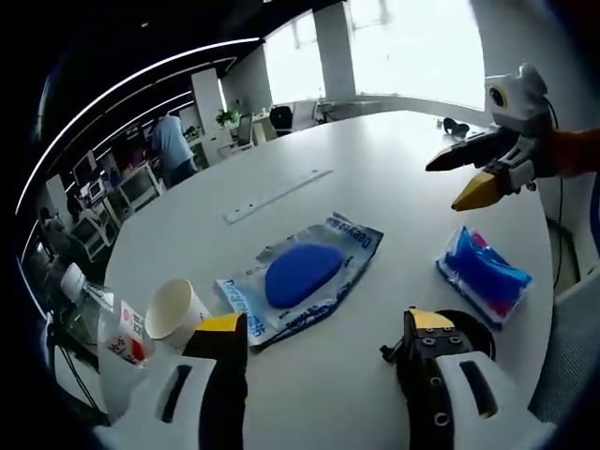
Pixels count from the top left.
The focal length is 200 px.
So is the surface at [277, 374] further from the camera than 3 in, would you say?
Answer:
yes
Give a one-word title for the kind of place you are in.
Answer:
Office
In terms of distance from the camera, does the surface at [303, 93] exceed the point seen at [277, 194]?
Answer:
yes
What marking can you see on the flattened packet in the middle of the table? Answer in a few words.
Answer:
Blue printed lettering
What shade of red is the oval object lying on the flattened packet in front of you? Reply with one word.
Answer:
Blue
